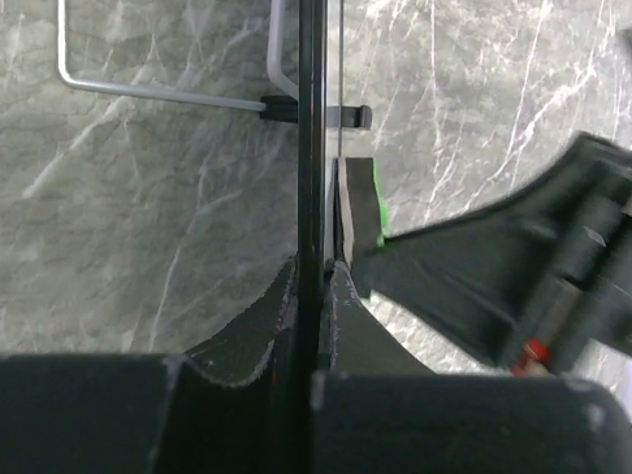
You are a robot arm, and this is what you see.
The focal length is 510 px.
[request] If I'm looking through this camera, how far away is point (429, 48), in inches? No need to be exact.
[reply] around 15 inches
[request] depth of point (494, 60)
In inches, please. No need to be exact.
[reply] around 17 inches
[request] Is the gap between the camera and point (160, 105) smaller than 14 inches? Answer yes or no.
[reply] yes
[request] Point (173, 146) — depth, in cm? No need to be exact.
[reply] around 27 centimeters
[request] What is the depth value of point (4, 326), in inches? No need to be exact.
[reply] around 9 inches
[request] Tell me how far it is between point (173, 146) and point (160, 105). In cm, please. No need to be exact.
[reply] around 2 centimeters
